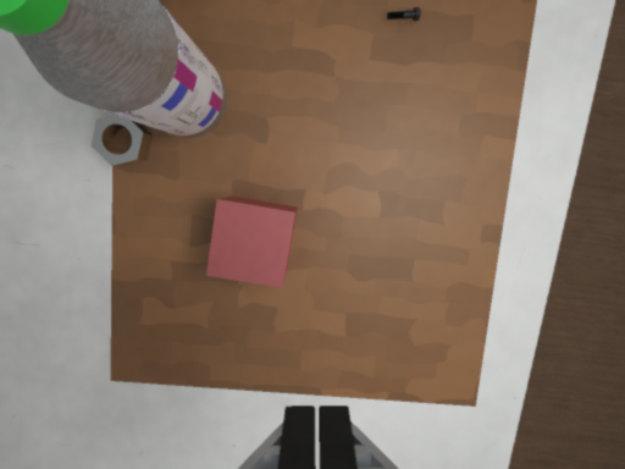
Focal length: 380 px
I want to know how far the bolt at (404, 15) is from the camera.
The estimated depth of the bolt at (404, 15) from the camera is 26.2 centimetres.
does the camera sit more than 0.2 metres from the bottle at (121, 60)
no
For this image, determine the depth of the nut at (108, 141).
The nut at (108, 141) sits 26.8 centimetres from the camera.
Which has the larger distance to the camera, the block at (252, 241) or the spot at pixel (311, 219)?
Out of the block at (252, 241) and the spot at pixel (311, 219), the one further from the camera is the spot at pixel (311, 219).
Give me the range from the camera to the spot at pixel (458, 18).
The spot at pixel (458, 18) is at a depth of 26.8 centimetres.
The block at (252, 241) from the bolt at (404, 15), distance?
distance from the block at (252, 241) to the bolt at (404, 15) is roughly 18.5 centimetres
